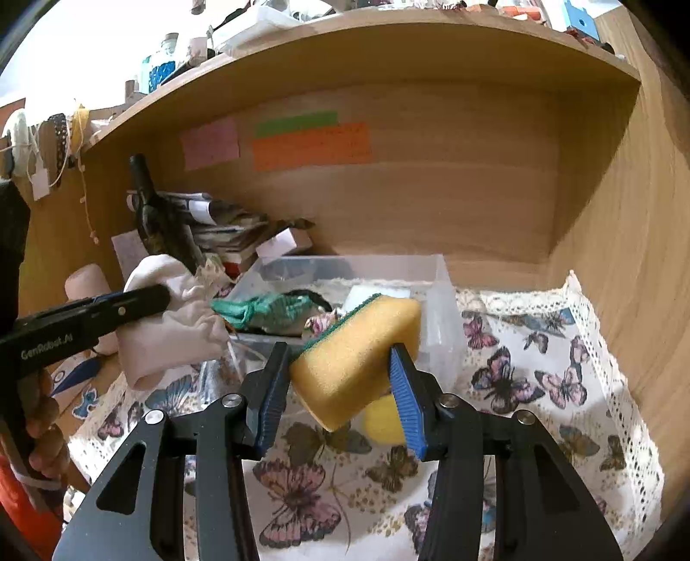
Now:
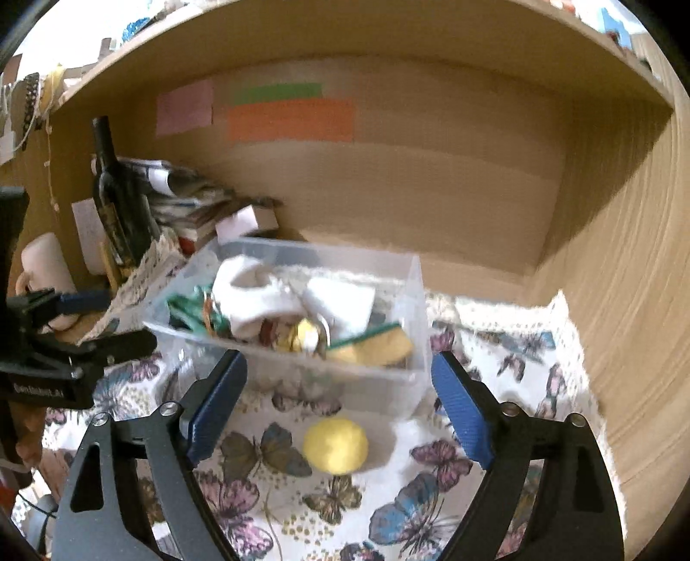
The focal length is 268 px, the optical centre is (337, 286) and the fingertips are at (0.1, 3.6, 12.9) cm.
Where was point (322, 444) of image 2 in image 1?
[380, 418]
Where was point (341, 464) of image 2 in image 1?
[397, 437]
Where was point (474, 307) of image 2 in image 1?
[497, 296]
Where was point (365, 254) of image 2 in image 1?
[394, 260]
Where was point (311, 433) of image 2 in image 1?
[367, 414]
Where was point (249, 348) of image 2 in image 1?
[303, 341]
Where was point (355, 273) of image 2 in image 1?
[388, 279]
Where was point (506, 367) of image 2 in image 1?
[530, 343]
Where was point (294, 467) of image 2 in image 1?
[355, 445]
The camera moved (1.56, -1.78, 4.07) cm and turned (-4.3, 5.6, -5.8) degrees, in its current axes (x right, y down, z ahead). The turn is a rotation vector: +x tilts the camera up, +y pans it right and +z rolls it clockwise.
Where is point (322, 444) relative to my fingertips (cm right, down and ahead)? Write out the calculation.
Same point in image 1: (380, 418)
Lens distortion: too large to triangulate
Depth by eye ≈ 16.4 cm
Right of the camera ≈ -1.0 cm
Down from the camera ≈ 11.0 cm
From the fingertips = (right, down, depth) - fingertips = (-1.0, 11.0, 16.4) - (0.1, 3.6, 12.9) = (-1.1, 7.4, 3.5) cm
If I closed now, would that point be between the fingertips? no
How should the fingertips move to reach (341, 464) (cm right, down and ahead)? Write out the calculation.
Same point in image 1: (397, 437)
Lens distortion: too large to triangulate
Depth by eye ≈ 15.6 cm
Right of the camera ≈ 0.3 cm
Down from the camera ≈ 12.3 cm
From the fingertips = (right, down, depth) - fingertips = (0.3, 12.3, 15.6) - (0.1, 3.6, 12.9) = (0.2, 8.7, 2.7) cm
If I closed now, would that point be between the fingertips? no
